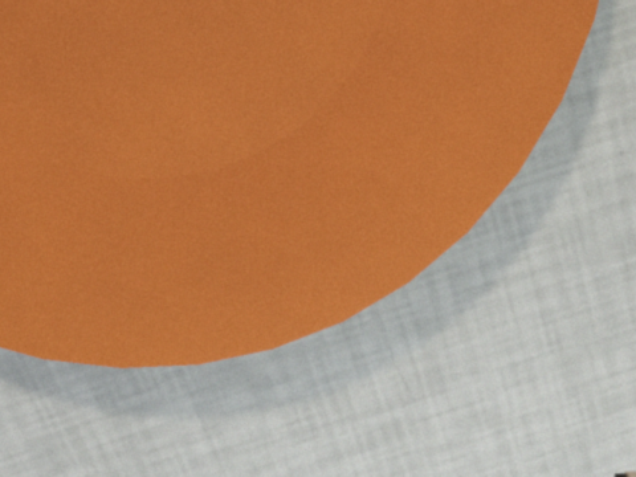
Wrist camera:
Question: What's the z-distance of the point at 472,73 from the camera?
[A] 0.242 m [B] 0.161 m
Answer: [B] 0.161 m

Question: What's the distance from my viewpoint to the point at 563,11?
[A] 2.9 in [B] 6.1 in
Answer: [B] 6.1 in

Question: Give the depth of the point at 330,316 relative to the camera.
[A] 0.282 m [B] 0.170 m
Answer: [B] 0.170 m

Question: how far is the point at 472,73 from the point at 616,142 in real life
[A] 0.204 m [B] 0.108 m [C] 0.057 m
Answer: [C] 0.057 m

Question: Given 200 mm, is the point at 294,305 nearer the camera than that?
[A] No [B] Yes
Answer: [B] Yes

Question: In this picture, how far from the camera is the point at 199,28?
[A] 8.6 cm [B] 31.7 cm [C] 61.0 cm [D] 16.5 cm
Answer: [D] 16.5 cm

